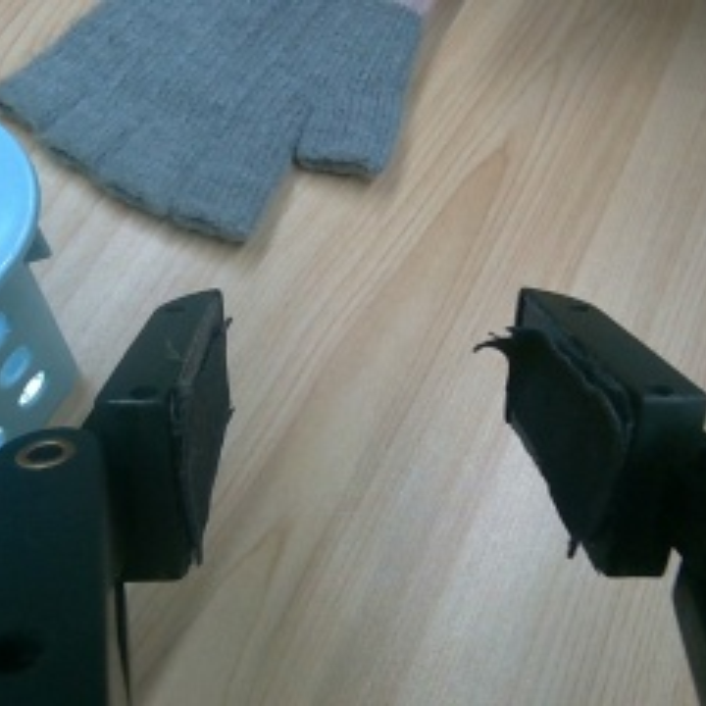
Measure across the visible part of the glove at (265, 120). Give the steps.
Real size ≈ 11.7 cm
Opposite edges: (19, 120), (401, 120)
Apparent size = 401 - 19 = 382 px
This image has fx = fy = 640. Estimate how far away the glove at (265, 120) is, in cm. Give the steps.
Depth = focal length · real size / apparent size = 640 · 11.7 / 382 = 19.6 cm
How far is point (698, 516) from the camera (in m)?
0.07
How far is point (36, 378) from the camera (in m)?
0.14
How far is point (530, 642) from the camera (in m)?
0.16
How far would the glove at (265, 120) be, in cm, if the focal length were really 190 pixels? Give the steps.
Depth = focal length · real size / apparent size = 190 · 11.7 / 382 = 5.8 cm
